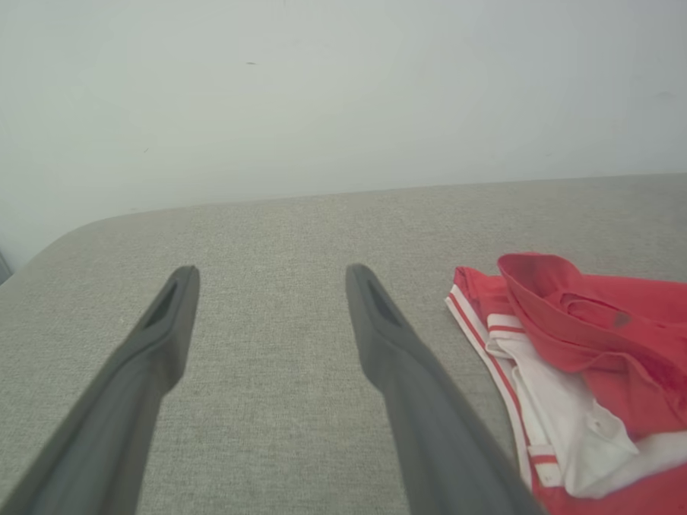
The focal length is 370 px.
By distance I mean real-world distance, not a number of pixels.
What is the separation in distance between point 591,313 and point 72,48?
740 millimetres

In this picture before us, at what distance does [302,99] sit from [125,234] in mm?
351

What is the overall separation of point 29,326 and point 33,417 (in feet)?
0.375

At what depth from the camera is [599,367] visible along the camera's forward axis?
0.198 meters

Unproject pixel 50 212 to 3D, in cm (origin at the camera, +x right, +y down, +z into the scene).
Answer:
(-59.8, -9.3, 67.4)

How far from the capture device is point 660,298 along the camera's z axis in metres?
0.232

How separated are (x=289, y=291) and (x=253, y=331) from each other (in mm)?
51

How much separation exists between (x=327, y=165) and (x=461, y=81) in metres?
0.245

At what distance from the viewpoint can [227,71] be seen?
1.859 feet

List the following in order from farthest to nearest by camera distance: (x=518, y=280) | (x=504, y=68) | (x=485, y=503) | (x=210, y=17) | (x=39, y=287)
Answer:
(x=504, y=68) → (x=210, y=17) → (x=39, y=287) → (x=518, y=280) → (x=485, y=503)

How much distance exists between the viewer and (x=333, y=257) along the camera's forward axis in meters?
0.353

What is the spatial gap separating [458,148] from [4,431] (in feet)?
2.232

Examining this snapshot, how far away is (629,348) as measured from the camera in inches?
7.47

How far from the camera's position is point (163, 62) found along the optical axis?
551 millimetres

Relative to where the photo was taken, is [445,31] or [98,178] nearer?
[445,31]

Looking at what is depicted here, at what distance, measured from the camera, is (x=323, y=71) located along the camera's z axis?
0.578 m

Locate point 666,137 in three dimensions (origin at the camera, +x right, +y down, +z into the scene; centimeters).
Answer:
(53.4, -20.1, 67.1)

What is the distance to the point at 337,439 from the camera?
210 millimetres

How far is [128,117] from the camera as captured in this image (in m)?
0.590

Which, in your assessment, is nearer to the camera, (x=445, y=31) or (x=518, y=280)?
(x=518, y=280)

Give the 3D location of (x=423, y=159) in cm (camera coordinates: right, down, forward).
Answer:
(13.6, -17.0, 66.4)

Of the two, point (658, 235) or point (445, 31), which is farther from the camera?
point (445, 31)

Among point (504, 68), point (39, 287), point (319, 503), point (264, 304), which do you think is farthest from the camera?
point (504, 68)
